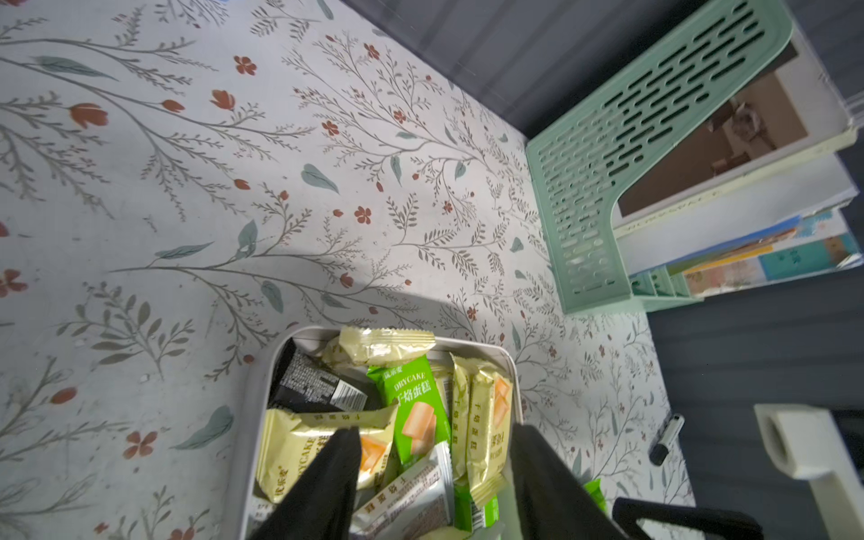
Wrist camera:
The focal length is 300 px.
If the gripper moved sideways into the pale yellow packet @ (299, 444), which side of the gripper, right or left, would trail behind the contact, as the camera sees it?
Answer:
right
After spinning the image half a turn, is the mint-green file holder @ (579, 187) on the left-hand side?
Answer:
yes
